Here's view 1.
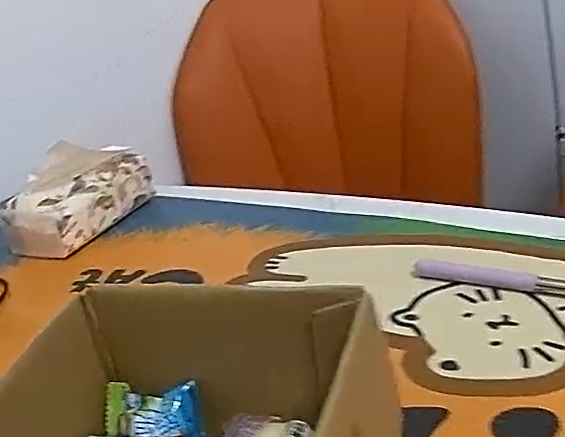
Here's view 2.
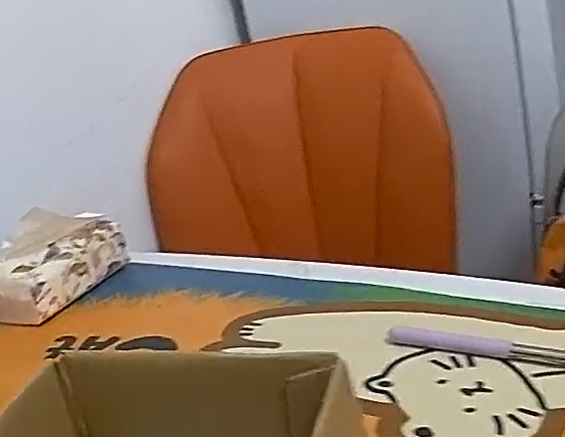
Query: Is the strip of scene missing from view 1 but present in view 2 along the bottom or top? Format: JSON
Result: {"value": "top"}
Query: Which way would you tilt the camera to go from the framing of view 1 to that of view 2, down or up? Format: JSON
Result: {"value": "up"}
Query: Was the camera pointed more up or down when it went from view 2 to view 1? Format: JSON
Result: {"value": "down"}
